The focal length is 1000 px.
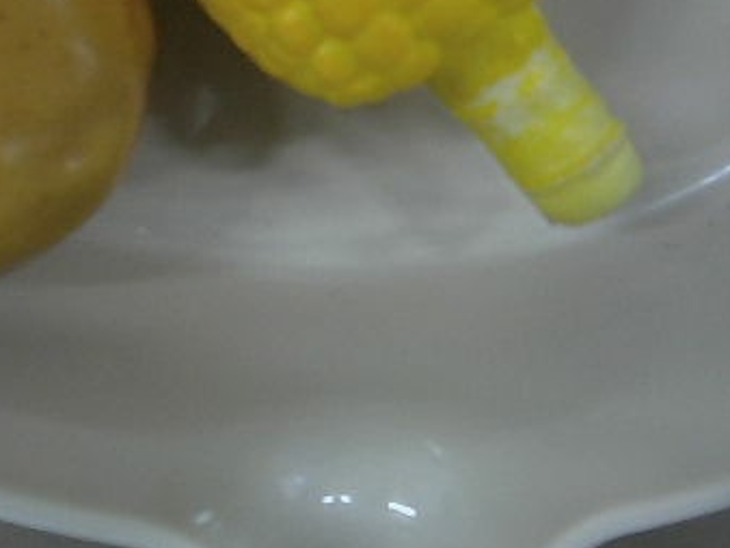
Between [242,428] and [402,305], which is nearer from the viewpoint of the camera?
[242,428]

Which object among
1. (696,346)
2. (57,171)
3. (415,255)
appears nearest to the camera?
(57,171)

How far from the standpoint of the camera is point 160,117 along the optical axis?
16.1 cm

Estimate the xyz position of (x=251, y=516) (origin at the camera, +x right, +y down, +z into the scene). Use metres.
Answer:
(-0.015, 0.032, 0.130)

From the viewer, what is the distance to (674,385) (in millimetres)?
144

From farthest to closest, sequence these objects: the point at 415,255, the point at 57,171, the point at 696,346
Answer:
the point at 415,255 → the point at 696,346 → the point at 57,171

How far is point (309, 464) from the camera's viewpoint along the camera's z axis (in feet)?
0.453

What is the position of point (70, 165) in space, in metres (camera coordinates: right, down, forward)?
(-0.036, -0.014, 0.123)

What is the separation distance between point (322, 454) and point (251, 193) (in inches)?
1.91

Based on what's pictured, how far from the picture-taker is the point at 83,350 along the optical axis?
0.144 metres

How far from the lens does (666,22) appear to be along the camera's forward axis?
170 millimetres

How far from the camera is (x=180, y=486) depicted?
129 millimetres

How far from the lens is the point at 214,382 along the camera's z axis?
14.6 centimetres

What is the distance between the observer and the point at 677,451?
13.2 cm

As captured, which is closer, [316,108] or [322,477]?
[322,477]

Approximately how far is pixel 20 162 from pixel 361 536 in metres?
0.065

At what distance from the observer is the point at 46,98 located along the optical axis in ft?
0.388

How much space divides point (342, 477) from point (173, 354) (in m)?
0.032

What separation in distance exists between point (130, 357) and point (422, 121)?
0.061 metres

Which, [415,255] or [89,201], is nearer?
[89,201]

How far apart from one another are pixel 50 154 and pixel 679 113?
10.6cm

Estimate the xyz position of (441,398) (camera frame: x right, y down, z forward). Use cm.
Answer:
(1.1, 1.8, 14.6)
